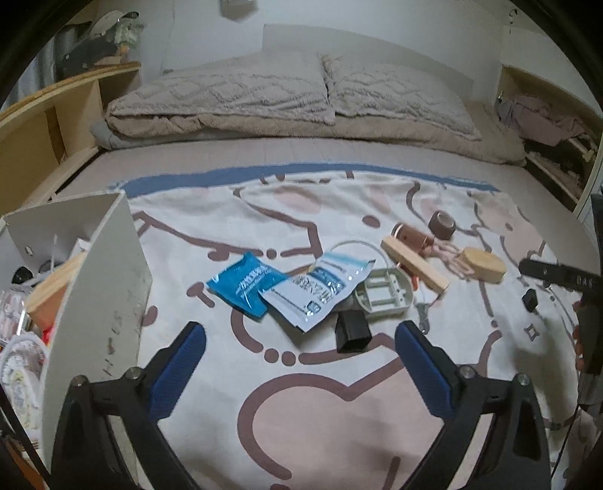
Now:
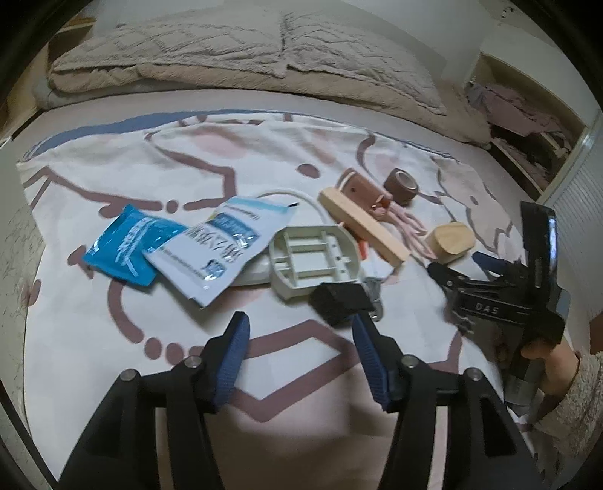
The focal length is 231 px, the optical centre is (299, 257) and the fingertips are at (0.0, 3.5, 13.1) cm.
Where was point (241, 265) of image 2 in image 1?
[332, 306]
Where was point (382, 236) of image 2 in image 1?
[428, 272]
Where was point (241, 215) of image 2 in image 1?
[333, 268]
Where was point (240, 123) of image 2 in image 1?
[313, 183]
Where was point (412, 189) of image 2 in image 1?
[450, 227]
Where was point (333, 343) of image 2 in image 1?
[395, 348]
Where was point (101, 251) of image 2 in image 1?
[223, 288]
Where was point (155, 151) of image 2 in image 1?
[247, 207]
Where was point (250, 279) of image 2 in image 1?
[338, 309]
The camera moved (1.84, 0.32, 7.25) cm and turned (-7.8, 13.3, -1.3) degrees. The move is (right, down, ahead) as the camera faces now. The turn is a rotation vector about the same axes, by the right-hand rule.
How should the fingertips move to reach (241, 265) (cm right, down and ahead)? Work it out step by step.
Same point in image 1: (332, 306)
Lens distortion: too large to triangulate
Depth by eye: about 12.7 cm
Right of the camera = (x - centre x) * depth / focal length = (241 - 299) * 12.7 / 231 = -3.2 cm
Down from the camera = (y - centre y) * depth / focal length = (265 - 257) * 12.7 / 231 = 0.4 cm
Offset = (right, down, depth) - fingertips = (-3.2, 0.4, 12.7) - (0.0, 3.5, 13.1) = (-3.2, -3.1, -0.4) cm
Between the fingers? no
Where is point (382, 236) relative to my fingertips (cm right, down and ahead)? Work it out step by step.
Same point in image 1: (428, 272)
Lens distortion: too large to triangulate
Depth by eye: about 18.6 cm
Right of the camera: about 7.0 cm
Down from the camera: about -1.7 cm
Offset = (right, down, depth) - fingertips = (7.0, -1.7, 18.6) - (0.0, 3.5, 13.1) = (7.0, -5.2, 5.5) cm
Between the fingers? no
